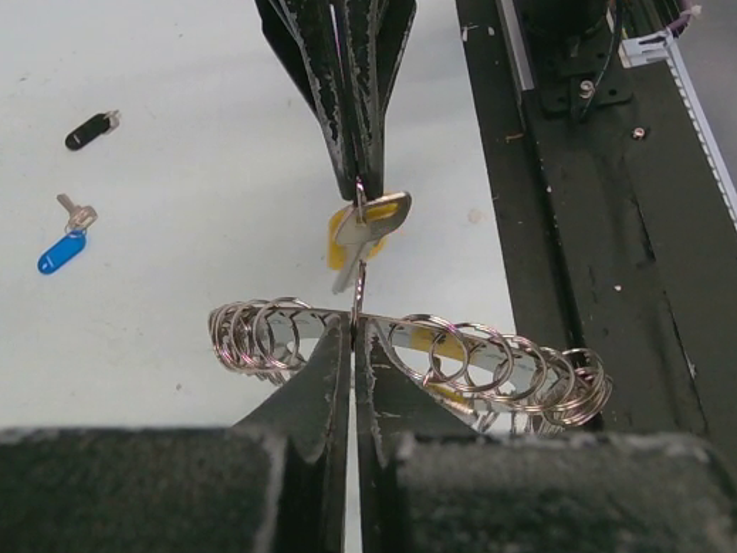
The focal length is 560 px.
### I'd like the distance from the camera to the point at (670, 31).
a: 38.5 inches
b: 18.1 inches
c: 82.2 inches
b

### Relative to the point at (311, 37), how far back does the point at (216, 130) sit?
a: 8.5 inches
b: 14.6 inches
b

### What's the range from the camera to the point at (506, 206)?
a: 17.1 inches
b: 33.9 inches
a

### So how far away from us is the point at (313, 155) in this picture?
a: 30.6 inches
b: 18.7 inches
b

